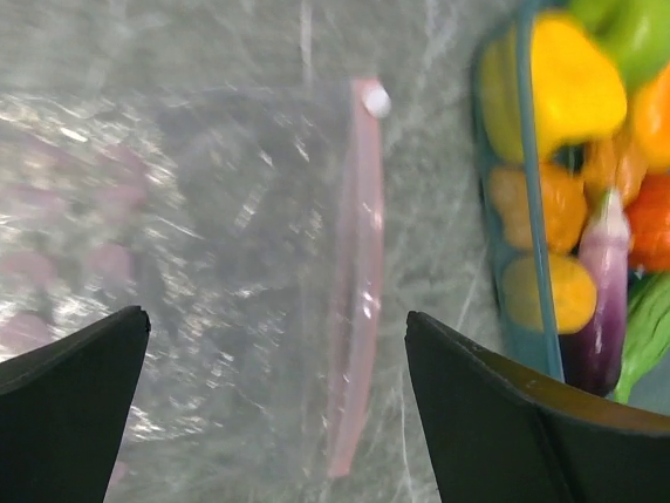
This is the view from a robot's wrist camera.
How far must you still advance to be level with the green apple? (in meters) Just the number.
Answer:
0.228
left or right for the green apple
Answer:
right
how far in front of the tool tip is the yellow pepper seen at (580,101), along the approach
(in meters) Just the number.
Answer:
0.175
How far should you strafe to line up with the yellow pepper seen at (580,101)? (in meters)
Answer:
right 0.179
